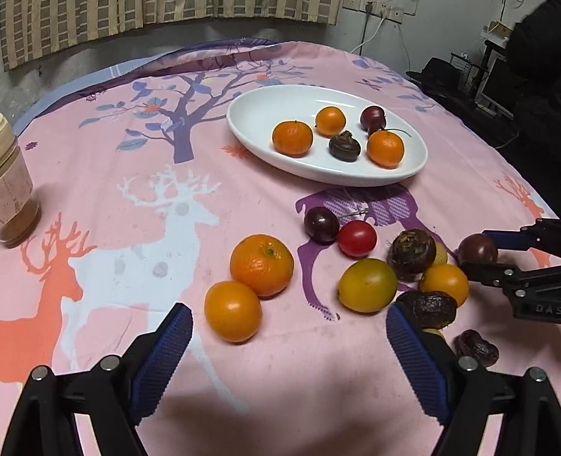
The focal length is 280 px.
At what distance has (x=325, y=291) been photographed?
0.628 ft

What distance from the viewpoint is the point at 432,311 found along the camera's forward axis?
0.146 metres

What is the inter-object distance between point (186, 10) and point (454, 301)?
108.8 centimetres

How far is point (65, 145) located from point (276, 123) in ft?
0.990

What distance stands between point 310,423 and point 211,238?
153 mm

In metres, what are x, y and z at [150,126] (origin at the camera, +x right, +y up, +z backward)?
(-0.178, 0.139, -0.331)

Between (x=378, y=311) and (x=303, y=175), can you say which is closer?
(x=378, y=311)

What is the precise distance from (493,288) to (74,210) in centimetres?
40.9

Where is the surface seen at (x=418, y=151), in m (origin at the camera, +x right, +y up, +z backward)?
(0.173, 0.098, -0.307)

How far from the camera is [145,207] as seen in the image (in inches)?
9.00

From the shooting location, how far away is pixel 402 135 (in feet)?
1.132

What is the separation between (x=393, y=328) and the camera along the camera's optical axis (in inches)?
3.94

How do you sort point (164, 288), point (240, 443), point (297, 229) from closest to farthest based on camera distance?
1. point (240, 443)
2. point (164, 288)
3. point (297, 229)

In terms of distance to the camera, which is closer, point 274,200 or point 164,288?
point 164,288

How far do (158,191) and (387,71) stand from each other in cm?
71.0

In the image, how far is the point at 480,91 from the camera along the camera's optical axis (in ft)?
3.720

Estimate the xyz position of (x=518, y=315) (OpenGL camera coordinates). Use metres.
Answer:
(0.155, -0.056, -0.123)

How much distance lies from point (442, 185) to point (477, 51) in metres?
1.549

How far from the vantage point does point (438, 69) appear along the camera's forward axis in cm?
99.0

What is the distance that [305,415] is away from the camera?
0.429ft

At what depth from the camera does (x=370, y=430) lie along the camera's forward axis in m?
0.123

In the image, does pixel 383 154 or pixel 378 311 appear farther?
pixel 383 154

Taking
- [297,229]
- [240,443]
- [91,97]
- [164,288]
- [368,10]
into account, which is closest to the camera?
[240,443]
